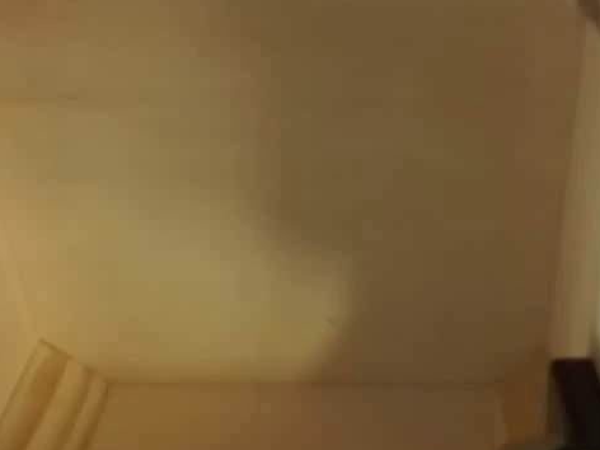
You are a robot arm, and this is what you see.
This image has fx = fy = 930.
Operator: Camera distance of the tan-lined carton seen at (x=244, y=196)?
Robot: Seen from the camera, the tan-lined carton seen at (x=244, y=196) lies at a depth of 21.5 cm.
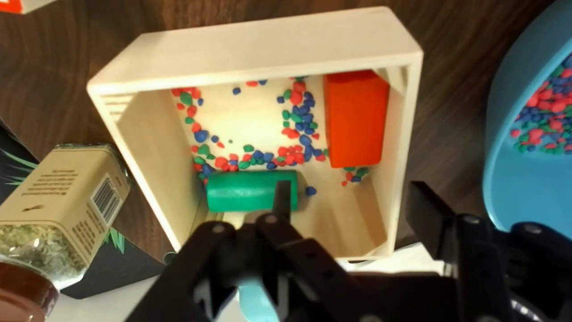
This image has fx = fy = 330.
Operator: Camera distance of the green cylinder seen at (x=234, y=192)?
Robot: Seen from the camera, the green cylinder seen at (x=234, y=192) lies at a depth of 21.8 cm.
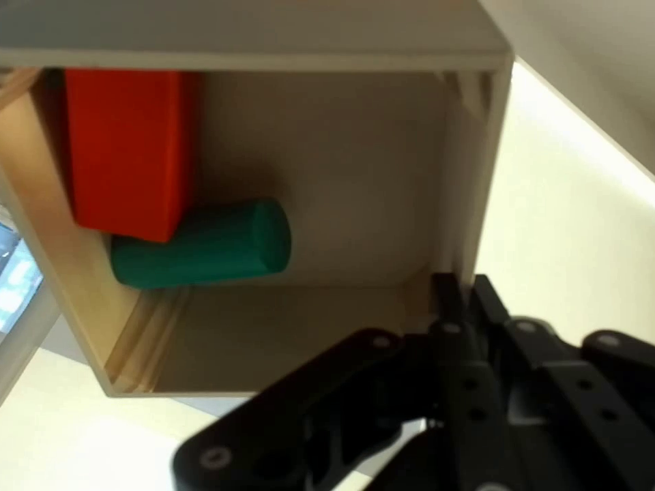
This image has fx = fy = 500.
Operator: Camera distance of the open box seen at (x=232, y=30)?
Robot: Seen from the camera, the open box seen at (x=232, y=30) lies at a depth of 12.4 cm.
